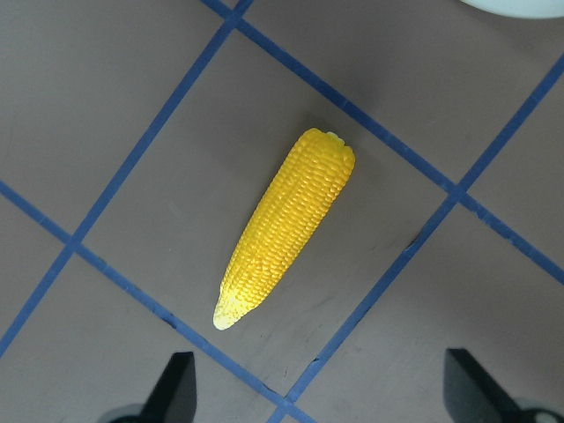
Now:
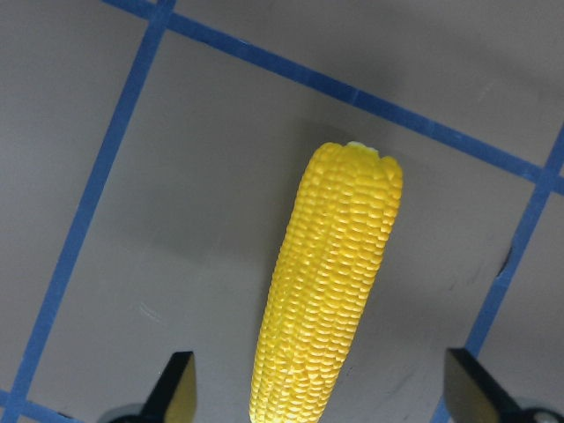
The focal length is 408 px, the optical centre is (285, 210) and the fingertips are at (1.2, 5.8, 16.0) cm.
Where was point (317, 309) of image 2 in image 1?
[278, 227]
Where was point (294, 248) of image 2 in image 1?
[275, 187]
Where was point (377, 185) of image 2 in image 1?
[334, 161]
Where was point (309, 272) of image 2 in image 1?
[279, 203]
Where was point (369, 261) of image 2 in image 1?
[318, 207]
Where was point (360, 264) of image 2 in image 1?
[312, 207]
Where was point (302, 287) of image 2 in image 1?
[273, 211]
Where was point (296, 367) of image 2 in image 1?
[256, 259]
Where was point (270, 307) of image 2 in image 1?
[250, 221]
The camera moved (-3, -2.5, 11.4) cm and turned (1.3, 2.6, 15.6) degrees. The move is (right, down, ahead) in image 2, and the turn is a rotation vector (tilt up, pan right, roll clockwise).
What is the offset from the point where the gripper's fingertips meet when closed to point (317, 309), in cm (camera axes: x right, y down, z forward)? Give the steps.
Same point in image 1: (278, 227)
Lens distortion: small
Without the rotation = (278, 227) rotated by (-1.3, -2.6, -15.6) degrees = (266, 240)
Shift in y = 240 − 309 = -69 px
Pixels from centre = 240 − 210 = 30 px
Depth = (focal length × move down − pixels from centre × move ahead) / shift = (408 × (-2.5) − 30 × 11.4) / (-69) = (-1020 − 342) / (-69) = -1362 / (-69) = 19.7 cm
Right of the camera = (x − centre x) × depth / focal length = (317 − 285) × 19.7 / 408 = 1.5 cm
Down from the camera = (y − centre y) × depth / focal length = (309 − 210) × 19.7 / 408 = 4.8 cm
Offset = (right, down, depth) − fingertips = (1.5, 4.8, 19.7) − (1.2, 5.8, 16.0) = (0.3, -1.0, 3.7) cm
If I closed now, would that point be between the fingertips? no
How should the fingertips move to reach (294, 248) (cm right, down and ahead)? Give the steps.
Same point in image 1: (275, 187)
Lens distortion: small
Without the rotation = (275, 187) rotated by (-1.3, -2.6, -15.6) degrees = (252, 202)
Shift in y = 202 − 248 = -46 px
Pixels from centre = 202 − 210 = -8 px
Depth = (focal length × move down − pixels from centre × move ahead) / shift = (408 × (-2.5) − (-8) × 11.4) / (-46) = (-1020 − (-91.2)) / (-46) = -928.8 / (-46) = 20.2 cm
Right of the camera = (x − centre x) × depth / focal length = (294 − 285) × 20.2 / 408 = 0.4 cm
Down from the camera = (y − centre y) × depth / focal length = (248 − 210) × 20.2 / 408 = 1.9 cm
Offset = (right, down, depth) − fingertips = (0.4, 1.9, 20.2) − (1.2, 5.8, 16.0) = (-0.8, -3.9, 4.2) cm
If I closed now, would that point be between the fingertips? no
